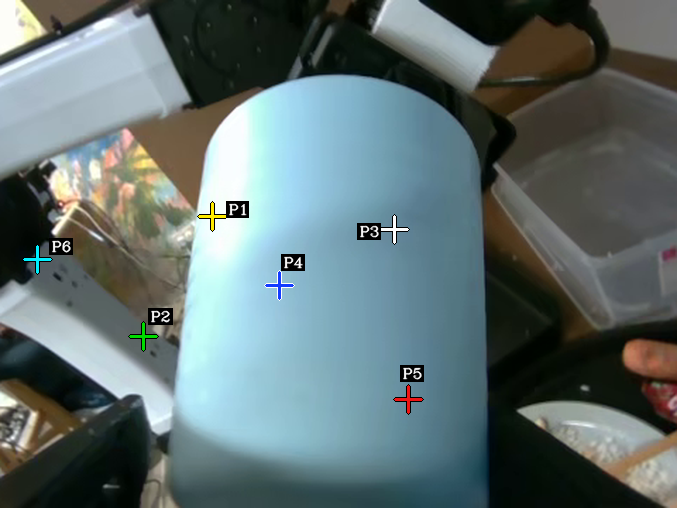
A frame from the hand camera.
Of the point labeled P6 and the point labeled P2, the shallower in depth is the point labeled P6.
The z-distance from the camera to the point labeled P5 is 2.9 inches.
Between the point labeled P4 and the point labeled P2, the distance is 14.7 inches.
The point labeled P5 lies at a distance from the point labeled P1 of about 2.0 inches.
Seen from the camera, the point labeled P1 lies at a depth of 3.6 inches.
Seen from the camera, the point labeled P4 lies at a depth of 3.0 inches.
